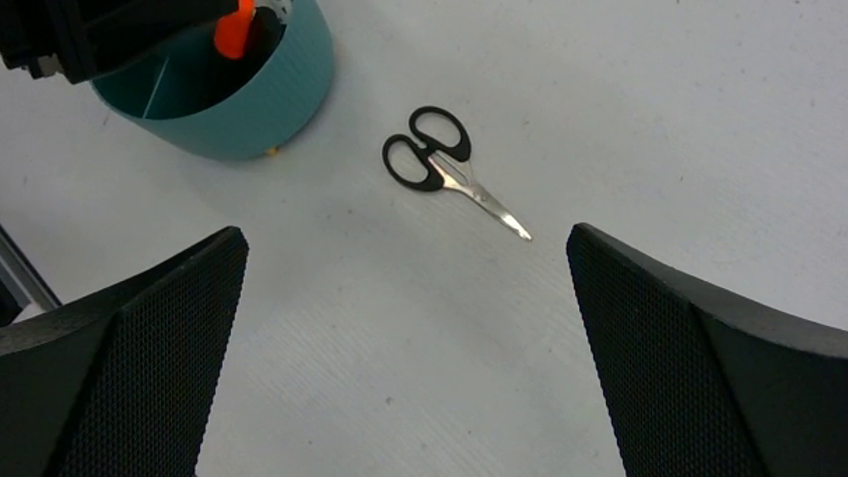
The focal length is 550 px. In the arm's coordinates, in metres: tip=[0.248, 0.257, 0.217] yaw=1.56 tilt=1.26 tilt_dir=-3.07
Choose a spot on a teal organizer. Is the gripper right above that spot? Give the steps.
Teal organizer: at (246, 97)
Where the gripper would land: (486, 310)
Offset right in the picture: about -0.124 m
Offset up in the picture: about 0.114 m
Picture right, in the arm's axes = (cos(yaw), sin(yaw)) = (cos(1.56), sin(1.56)) = (0.011, 1.000)
Picture up, in the arm's axes = (-sin(yaw), cos(yaw)) = (-1.000, 0.011)
Move = offset right * picture right + offset up * picture up = -0.124 * (0.011, 1.000) + 0.114 * (-1.000, 0.011) = (-0.115, -0.123) m
Goal = tip + move = (0.248, 0.257) + (-0.115, -0.123) = (0.133, 0.134) m
Distance to move = sqrt((-0.115)^2 + (-0.123)^2) = 0.168 m
Lined up (within 0.02 m)? 0.168 >= 0.02, so no
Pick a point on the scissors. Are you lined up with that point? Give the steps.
Scissors: at (442, 167)
Where the gripper would land: (486, 310)
Offset right in the picture: about -0.025 m
Offset up in the picture: about 0.094 m
Picture right, in the arm's axes = (cos(yaw), sin(yaw)) = (cos(1.56), sin(1.56)) = (0.011, 1.000)
Picture up, in the arm's axes = (-sin(yaw), cos(yaw)) = (-1.000, 0.011)
Move = offset right * picture right + offset up * picture up = -0.025 * (0.011, 1.000) + 0.094 * (-1.000, 0.011) = (-0.094, -0.024) m
Goal = tip + move = (0.248, 0.257) + (-0.094, -0.024) = (0.154, 0.233) m
Distance to move = sqrt((-0.094)^2 + (-0.024)^2) = 0.097 m
Lined up (within 0.02 m)? 0.097 >= 0.02, so no
